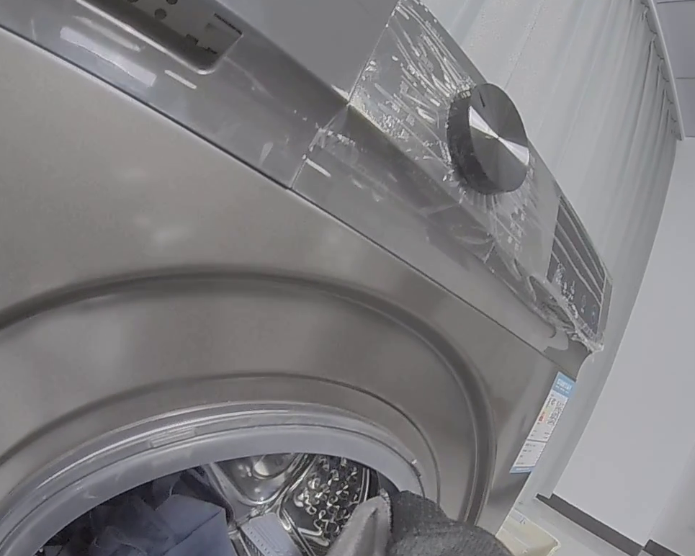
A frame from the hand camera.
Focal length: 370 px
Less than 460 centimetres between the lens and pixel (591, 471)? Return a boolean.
True
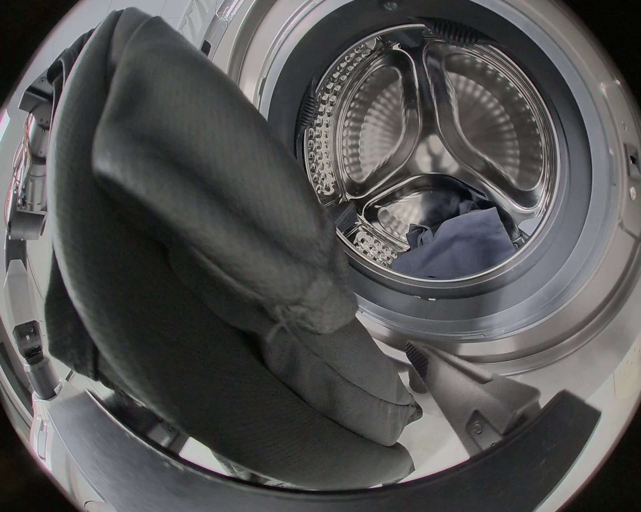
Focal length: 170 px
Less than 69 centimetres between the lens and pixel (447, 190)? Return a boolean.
True
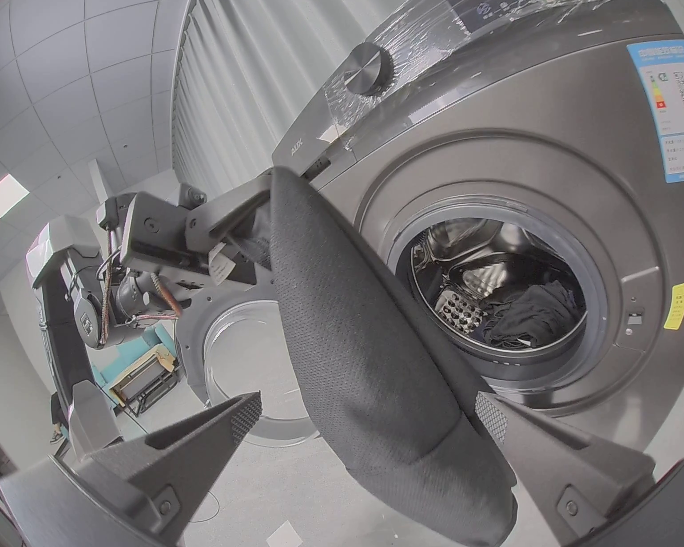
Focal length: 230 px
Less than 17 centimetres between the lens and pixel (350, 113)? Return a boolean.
False
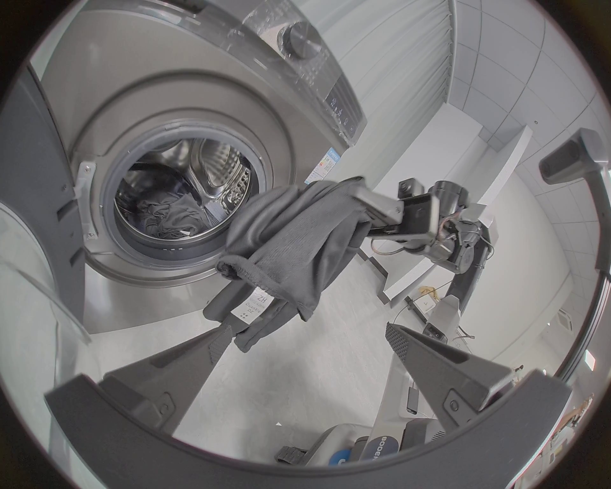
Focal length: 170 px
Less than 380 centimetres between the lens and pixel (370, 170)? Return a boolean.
True
